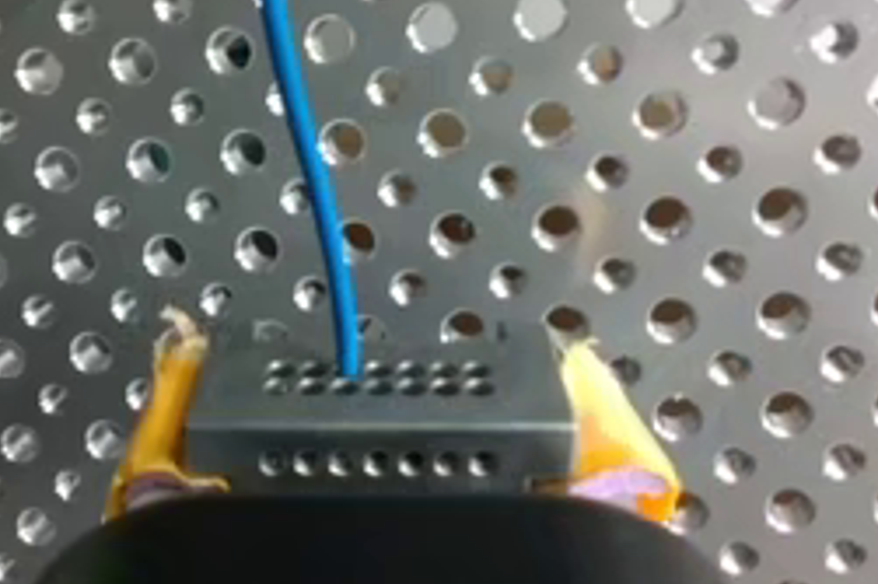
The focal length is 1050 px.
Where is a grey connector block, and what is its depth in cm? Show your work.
Location: (452, 421)
Opposite edges: (194, 409), (568, 409)
Size in pixels = 568 − 194 = 374 px
Physical size ≈ 4.2 cm
Distance from the camera = focal length × physical size ÷ size in pixels = 1050 × 4.2 ÷ 374 = 11.8 cm
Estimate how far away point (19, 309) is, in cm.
22.6
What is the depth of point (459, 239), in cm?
21.1
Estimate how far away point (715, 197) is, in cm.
19.7
